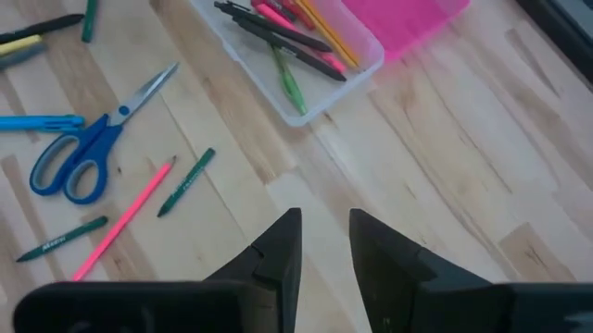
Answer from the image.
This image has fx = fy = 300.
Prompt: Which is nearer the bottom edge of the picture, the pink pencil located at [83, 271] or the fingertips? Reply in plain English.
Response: The pink pencil located at [83, 271] is closer to the bottom edge than the fingertips.

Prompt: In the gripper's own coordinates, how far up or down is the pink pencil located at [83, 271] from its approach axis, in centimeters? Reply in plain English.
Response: The TCP, moving up or down in the gripper's own frame to center on the pink pencil located at [83, 271], needs to go 13.9 centimeters down.

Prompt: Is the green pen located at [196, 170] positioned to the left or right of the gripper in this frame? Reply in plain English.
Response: The side of the gripper that the green pen located at [196, 170] is on is the left.

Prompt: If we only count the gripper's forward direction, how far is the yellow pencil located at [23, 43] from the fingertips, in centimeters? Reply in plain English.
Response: Moving straight along its axis, the tool tip reaches the level of the yellow pencil located at [23, 43] after 26.9 centimeters.

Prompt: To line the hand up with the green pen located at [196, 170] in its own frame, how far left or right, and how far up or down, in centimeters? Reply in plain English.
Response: To center the green pen located at [196, 170] on the tool axis, the gripper moves 11.8 centimeters left and 5.8 centimeters down.

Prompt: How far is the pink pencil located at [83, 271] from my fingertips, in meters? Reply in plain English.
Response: The gap from the gripper tips to the pink pencil located at [83, 271] is around 0.295 meters.

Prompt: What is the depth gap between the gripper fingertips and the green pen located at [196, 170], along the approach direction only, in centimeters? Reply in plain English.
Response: The fingertips would draw level with the green pen located at [196, 170] after a forward move of 20.3 centimeters.

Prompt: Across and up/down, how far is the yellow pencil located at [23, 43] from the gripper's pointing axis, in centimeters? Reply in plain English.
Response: The in-plane displacement from the gripper axis to the yellow pencil located at [23, 43] amounts to 32.0 centimeters left and 7.1 centimeters up.

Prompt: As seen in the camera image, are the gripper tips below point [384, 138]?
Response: Yes.

